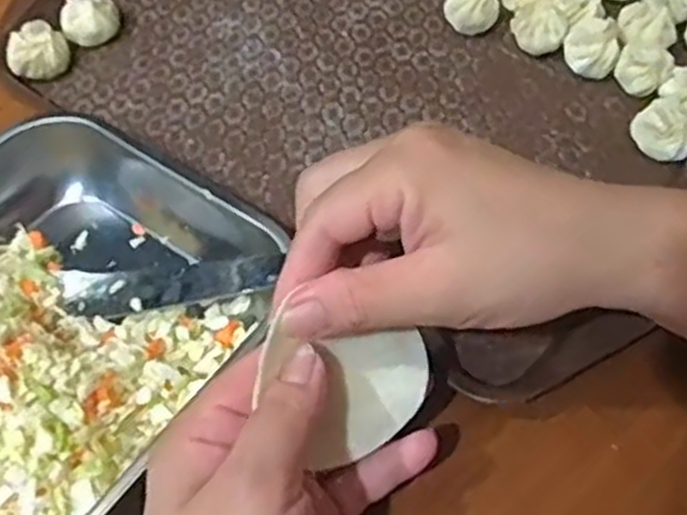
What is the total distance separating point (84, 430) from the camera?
325mm

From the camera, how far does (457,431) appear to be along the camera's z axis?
338 millimetres

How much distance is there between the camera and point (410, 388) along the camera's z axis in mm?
303

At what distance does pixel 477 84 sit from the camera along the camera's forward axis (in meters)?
0.441

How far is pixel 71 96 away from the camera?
47.3 cm

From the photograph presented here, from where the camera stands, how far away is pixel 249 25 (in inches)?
19.27

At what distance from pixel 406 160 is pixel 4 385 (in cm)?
19.3

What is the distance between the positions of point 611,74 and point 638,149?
5.2 cm

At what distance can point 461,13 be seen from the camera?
1.476 ft

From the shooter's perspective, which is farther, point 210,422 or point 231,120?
point 231,120

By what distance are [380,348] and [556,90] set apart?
20.8 cm

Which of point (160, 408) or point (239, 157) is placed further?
point (239, 157)

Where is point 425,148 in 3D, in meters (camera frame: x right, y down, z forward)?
(0.027, -0.035, 0.257)

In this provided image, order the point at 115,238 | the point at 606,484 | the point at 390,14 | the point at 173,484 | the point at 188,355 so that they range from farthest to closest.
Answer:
the point at 390,14, the point at 115,238, the point at 188,355, the point at 606,484, the point at 173,484

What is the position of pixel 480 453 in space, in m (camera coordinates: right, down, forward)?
(0.057, 0.081, 0.334)

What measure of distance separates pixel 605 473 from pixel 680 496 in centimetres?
3.0

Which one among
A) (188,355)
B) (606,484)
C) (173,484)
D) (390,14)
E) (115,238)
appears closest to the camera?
(173,484)

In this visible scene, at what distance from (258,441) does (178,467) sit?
2.6 centimetres

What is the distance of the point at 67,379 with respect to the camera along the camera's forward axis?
0.338 metres

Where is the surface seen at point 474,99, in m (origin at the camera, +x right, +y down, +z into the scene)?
(0.072, -0.087, 0.434)

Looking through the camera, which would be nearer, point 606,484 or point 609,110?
point 606,484

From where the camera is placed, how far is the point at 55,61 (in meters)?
0.478

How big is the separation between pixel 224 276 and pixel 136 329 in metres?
0.044
